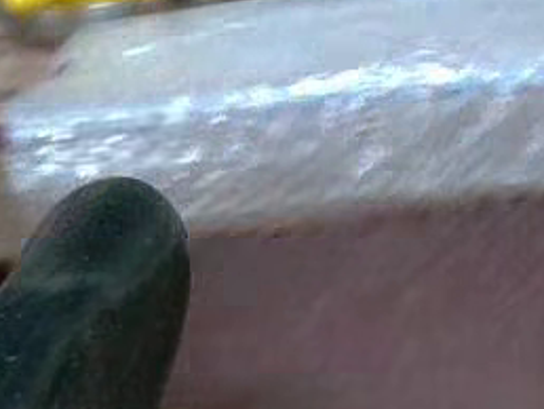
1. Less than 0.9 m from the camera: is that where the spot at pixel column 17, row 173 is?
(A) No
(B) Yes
(B) Yes
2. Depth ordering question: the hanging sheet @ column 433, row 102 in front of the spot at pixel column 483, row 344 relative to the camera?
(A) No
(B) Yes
(B) Yes
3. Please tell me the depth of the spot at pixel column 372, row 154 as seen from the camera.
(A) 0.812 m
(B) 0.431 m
(B) 0.431 m
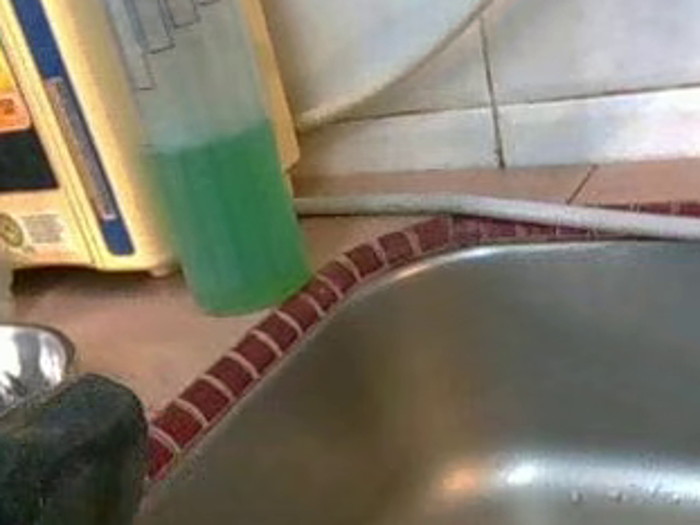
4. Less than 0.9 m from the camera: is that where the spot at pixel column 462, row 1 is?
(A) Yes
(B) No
(A) Yes
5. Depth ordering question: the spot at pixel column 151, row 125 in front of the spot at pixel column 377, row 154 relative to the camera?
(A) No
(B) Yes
(B) Yes
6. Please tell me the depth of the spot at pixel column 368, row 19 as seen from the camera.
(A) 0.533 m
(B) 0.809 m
(A) 0.533 m
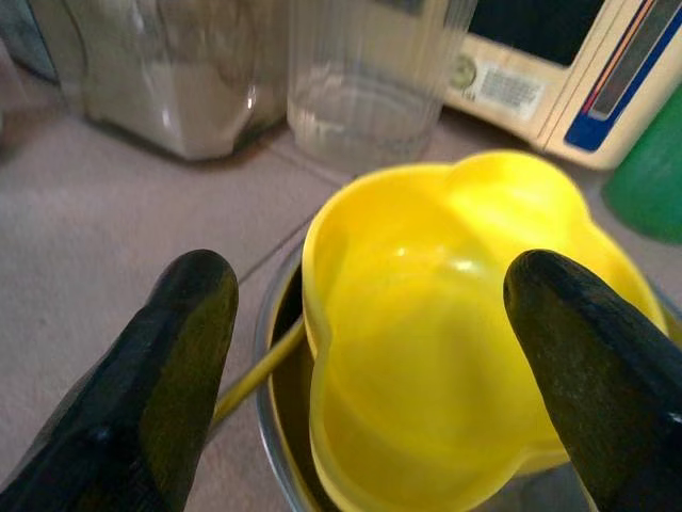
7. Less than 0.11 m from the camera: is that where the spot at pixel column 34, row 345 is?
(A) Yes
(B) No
(B) No
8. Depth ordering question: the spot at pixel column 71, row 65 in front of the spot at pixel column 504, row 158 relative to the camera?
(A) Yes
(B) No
(B) No
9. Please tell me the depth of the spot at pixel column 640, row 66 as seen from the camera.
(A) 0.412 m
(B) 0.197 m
(B) 0.197 m
